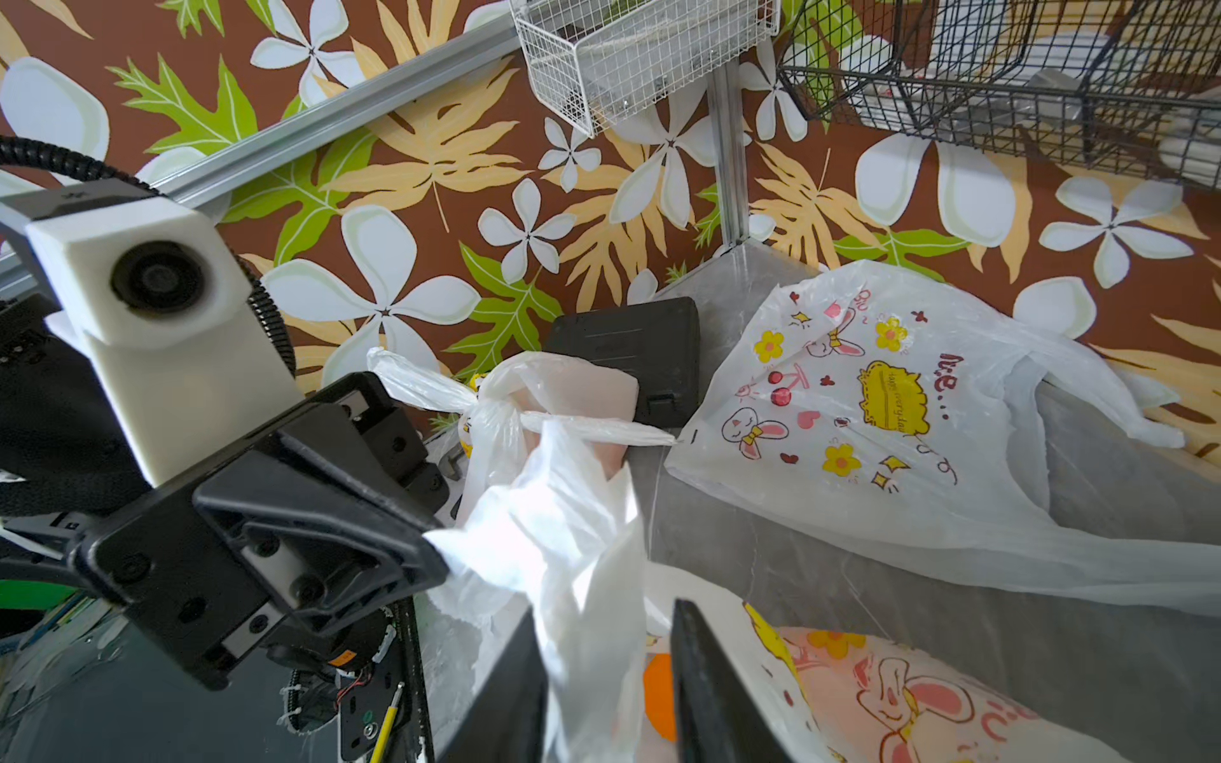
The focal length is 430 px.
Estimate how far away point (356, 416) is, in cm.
18.2
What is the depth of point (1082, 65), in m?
0.332
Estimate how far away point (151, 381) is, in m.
0.125
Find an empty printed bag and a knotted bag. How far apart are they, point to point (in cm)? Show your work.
Empty printed bag: pixel (858, 423), depth ~ 48.2 cm
Knotted bag: pixel (489, 402), depth ~ 42.5 cm
Difference across the image ~ 40.0 cm
Depth difference = 48.2 - 42.5 = 5.7 cm
Distance = sqrt(difference across the image**2 + depth difference**2) = sqrt(40.0**2 + 5.7**2) = 40.4 cm
